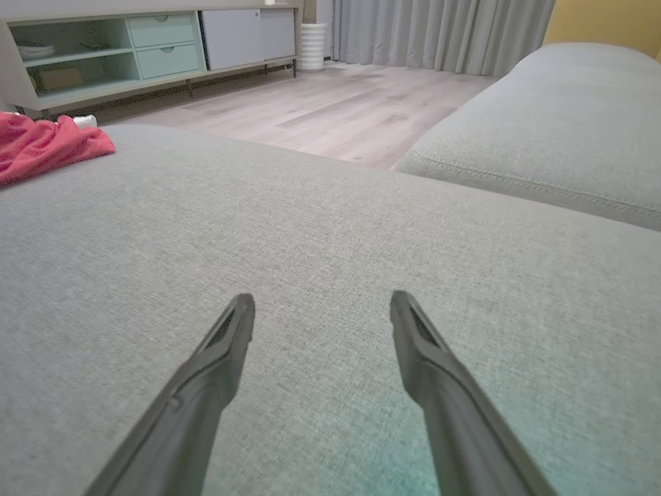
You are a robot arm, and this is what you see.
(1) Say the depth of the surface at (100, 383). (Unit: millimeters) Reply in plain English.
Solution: Somewhere near 131mm.
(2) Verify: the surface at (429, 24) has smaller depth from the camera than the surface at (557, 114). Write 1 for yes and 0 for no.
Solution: 0
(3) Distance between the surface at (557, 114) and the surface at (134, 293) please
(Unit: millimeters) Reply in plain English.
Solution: I'd say 644mm.
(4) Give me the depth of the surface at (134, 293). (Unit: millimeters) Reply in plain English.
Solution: 173mm or so.
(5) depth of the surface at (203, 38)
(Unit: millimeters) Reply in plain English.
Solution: About 2092mm.
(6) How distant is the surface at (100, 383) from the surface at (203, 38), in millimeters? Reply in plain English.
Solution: About 2453mm apart.
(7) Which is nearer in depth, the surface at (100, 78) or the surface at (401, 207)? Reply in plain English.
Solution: The surface at (401, 207).
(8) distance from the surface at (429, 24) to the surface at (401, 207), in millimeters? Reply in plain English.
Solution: Just about 3638mm.
